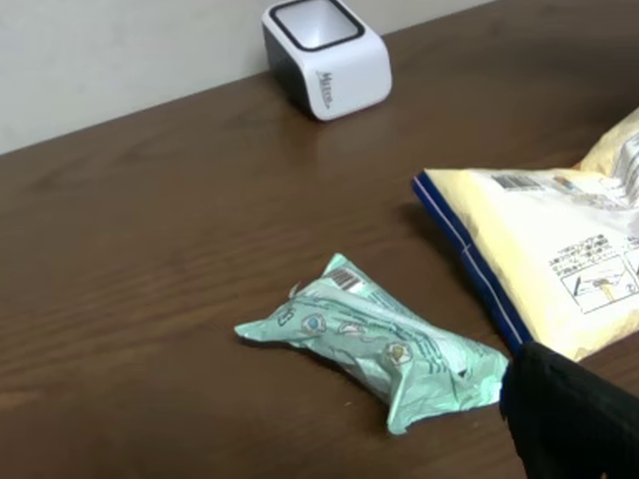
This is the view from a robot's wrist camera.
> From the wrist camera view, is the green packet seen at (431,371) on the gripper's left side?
no
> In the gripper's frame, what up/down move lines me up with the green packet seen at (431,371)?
0.111 meters down
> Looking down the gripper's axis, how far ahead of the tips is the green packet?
0.109 meters
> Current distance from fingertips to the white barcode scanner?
0.415 meters
